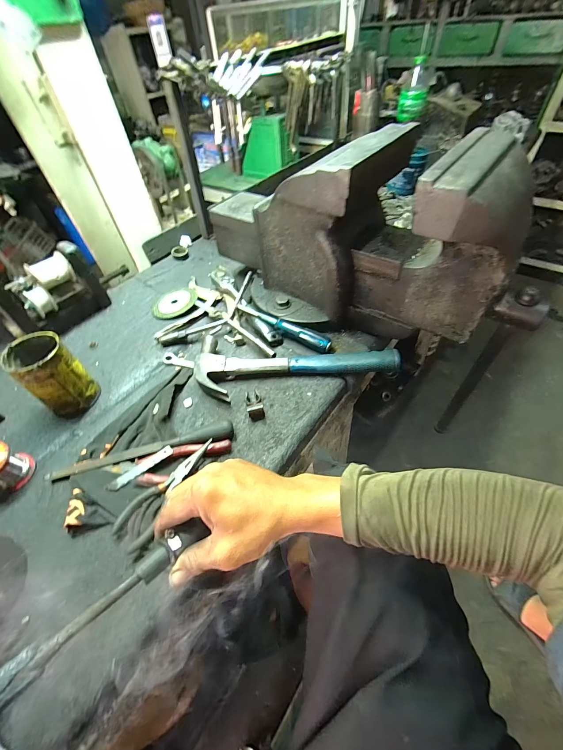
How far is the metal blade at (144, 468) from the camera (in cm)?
40.2
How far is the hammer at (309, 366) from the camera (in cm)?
49.3
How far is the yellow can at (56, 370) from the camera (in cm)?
45.0
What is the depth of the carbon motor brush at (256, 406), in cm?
45.8
